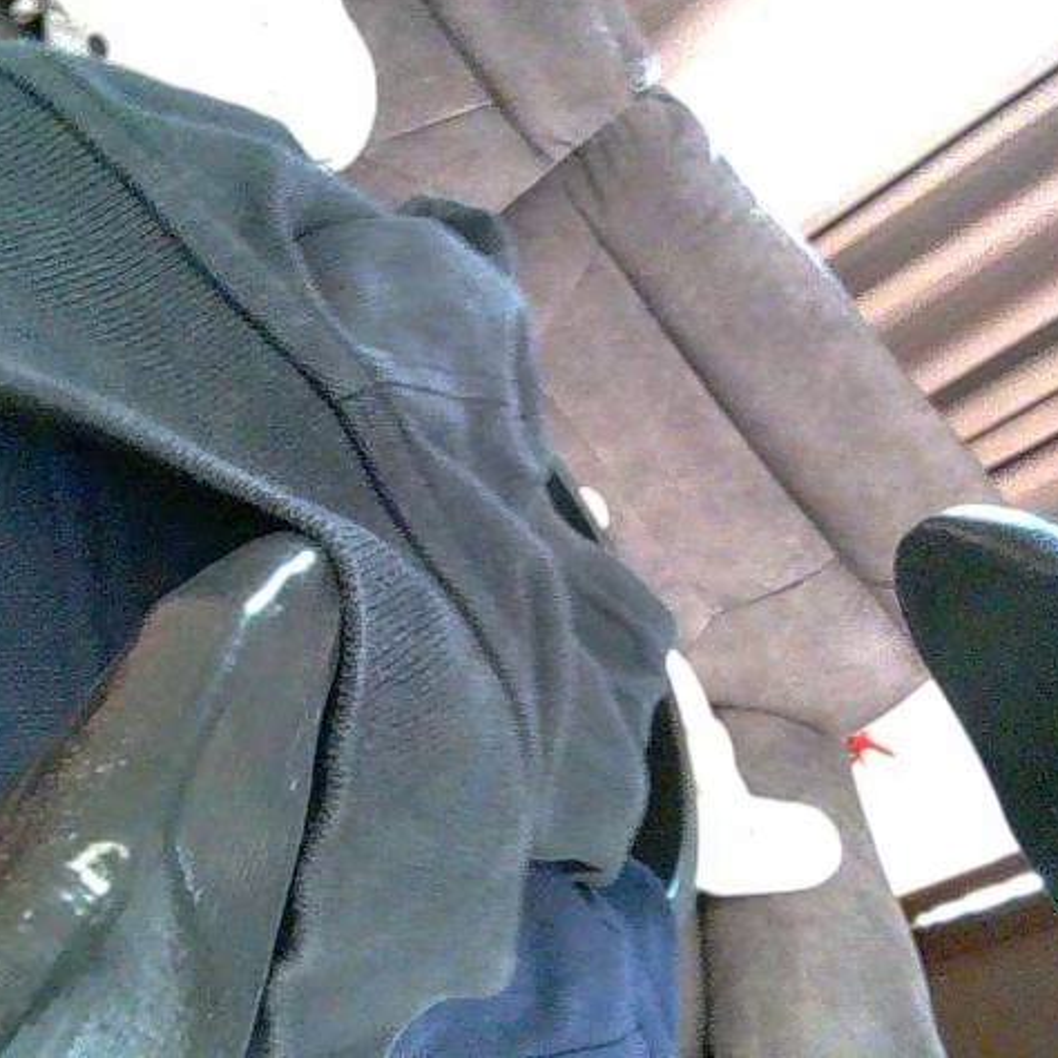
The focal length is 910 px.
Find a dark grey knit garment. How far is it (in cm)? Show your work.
Pixel: (117, 253)
Endpoints: (3, 48), (525, 858)
Apparent size = √((525 - 3)² + (858 - 48)²) = 964 px
True size ≈ 12.5 cm
Distance = focal length · true size / apparent size = 910 · 12.5 / 964 = 11.8 cm
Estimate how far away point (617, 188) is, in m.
1.05
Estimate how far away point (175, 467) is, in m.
0.10
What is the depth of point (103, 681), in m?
0.07
